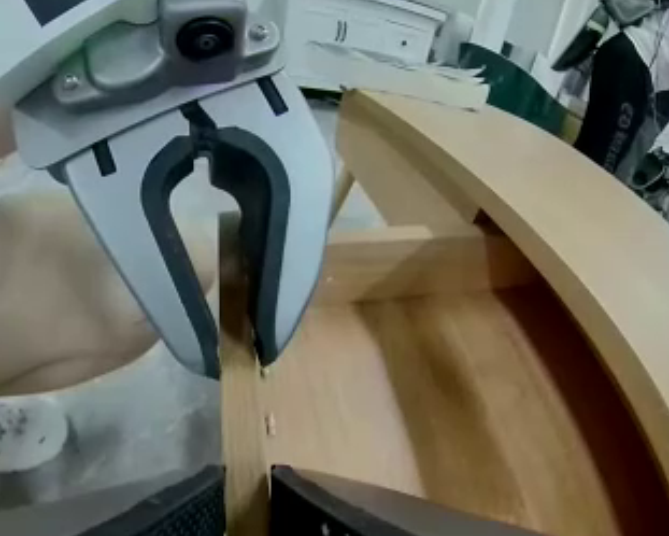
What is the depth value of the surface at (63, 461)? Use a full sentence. The scene depth at the surface at (63, 461) is 13.7 inches.
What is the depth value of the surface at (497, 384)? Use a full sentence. The scene depth at the surface at (497, 384) is 8.4 inches.
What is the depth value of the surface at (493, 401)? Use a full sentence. The scene depth at the surface at (493, 401) is 8.0 inches.
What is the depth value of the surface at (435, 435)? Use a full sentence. The scene depth at the surface at (435, 435) is 7.1 inches.
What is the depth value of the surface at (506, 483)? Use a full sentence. The scene depth at the surface at (506, 483) is 6.4 inches.
